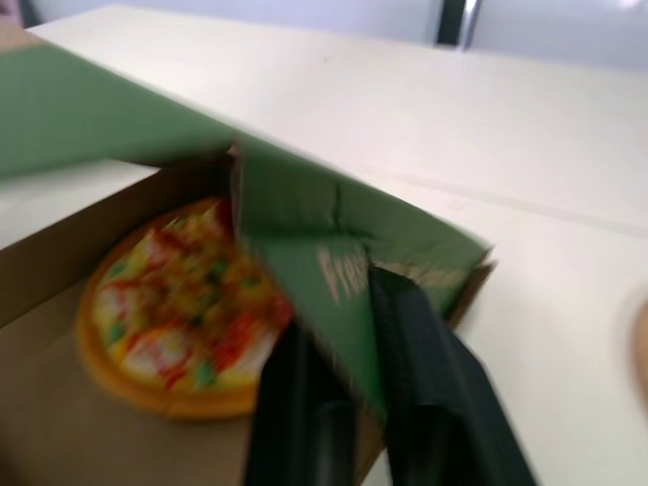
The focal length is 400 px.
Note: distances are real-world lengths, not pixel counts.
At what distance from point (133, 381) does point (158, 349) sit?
1.9 centimetres

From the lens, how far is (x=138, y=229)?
27.3 cm

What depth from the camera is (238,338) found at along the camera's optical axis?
0.705ft

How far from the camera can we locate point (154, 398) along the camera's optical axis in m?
0.190

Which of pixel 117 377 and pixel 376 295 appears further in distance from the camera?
pixel 117 377

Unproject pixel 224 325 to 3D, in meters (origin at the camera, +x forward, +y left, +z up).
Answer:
(0.221, 0.056, -0.046)

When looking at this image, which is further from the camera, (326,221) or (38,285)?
(38,285)

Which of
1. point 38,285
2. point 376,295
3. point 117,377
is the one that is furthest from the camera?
point 38,285

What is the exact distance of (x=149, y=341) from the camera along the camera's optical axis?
21.0 centimetres

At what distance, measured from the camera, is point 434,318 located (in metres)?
0.069

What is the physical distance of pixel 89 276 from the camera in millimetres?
269

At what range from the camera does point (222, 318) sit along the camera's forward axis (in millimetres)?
225

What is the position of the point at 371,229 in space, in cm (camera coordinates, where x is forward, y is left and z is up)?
(10.0, -1.2, 0.3)

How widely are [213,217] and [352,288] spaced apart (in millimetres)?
216

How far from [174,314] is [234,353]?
45 mm

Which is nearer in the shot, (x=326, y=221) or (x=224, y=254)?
(x=326, y=221)

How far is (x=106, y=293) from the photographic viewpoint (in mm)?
231

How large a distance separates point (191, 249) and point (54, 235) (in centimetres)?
8.1

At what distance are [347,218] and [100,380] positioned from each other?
6.86 inches

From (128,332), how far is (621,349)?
10.88 inches

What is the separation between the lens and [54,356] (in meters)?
0.228

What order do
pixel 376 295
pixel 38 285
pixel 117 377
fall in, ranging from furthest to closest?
pixel 38 285 > pixel 117 377 > pixel 376 295

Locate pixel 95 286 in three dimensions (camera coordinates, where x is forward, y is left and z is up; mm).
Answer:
(238, 138, -26)
